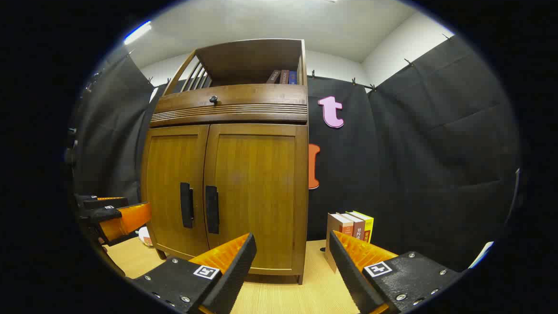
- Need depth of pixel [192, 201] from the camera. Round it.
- About 15 inches.
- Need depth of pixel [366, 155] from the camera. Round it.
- About 38 inches.
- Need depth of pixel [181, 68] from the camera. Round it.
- About 21 inches.
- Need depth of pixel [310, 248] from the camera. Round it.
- About 27 inches.
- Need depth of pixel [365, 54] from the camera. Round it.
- About 63 inches.
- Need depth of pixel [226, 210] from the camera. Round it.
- About 15 inches.
